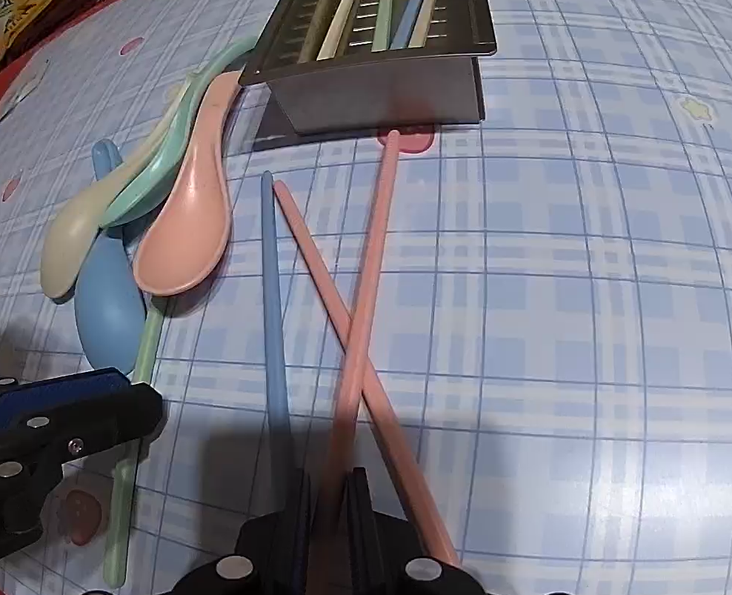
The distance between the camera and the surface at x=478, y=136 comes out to 17.2 cm.
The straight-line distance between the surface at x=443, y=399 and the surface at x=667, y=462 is 7.3 cm.
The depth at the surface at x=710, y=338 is 11.6 cm.
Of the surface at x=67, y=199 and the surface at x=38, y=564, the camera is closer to the surface at x=38, y=564.
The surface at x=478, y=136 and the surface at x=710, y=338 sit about 11.4 cm from each other.
